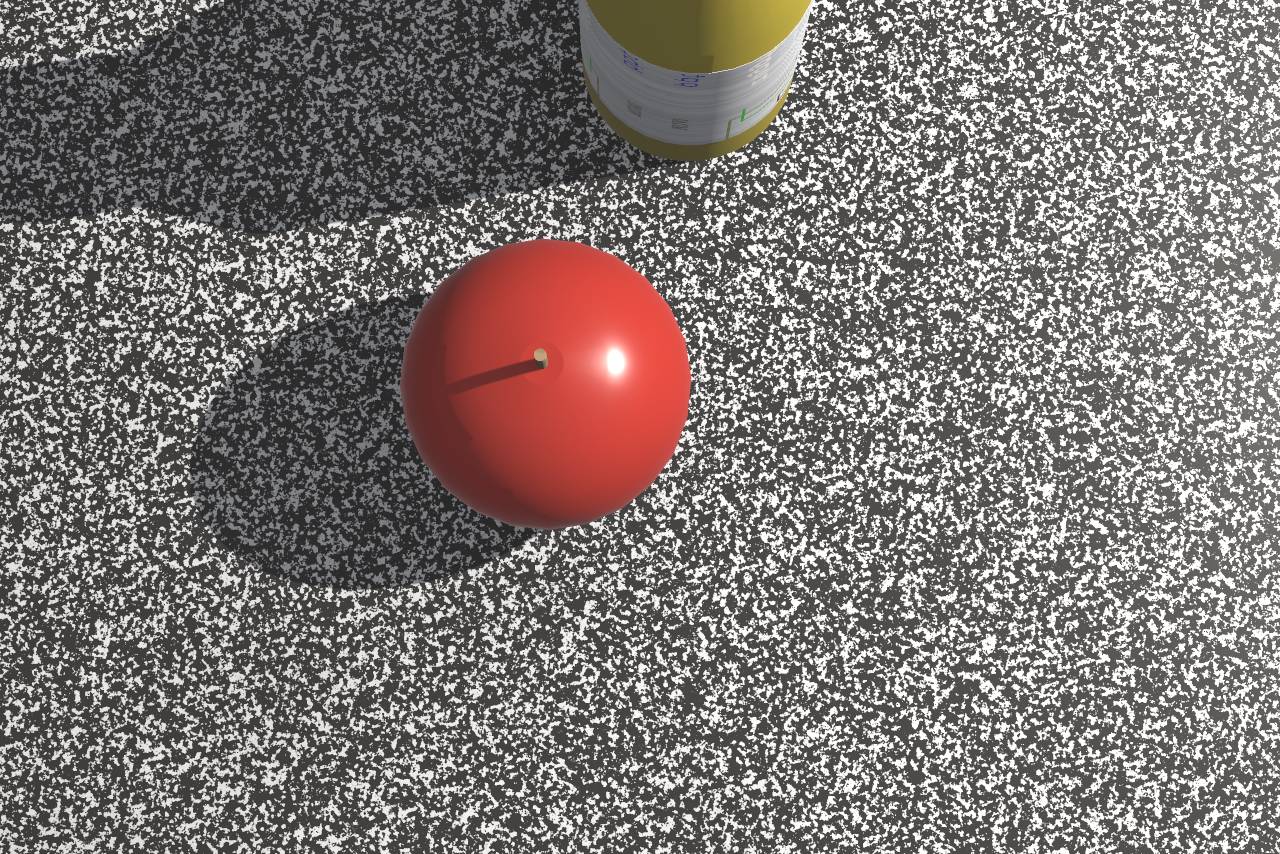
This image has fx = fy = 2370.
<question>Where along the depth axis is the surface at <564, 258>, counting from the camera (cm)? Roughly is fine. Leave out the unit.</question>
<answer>49</answer>
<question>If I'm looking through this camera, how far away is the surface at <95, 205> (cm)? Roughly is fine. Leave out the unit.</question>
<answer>54</answer>
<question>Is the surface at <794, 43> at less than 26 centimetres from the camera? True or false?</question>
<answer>False</answer>
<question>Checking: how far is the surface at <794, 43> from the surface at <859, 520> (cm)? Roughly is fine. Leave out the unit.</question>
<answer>11</answer>
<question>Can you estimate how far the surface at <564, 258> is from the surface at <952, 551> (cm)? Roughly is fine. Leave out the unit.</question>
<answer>11</answer>
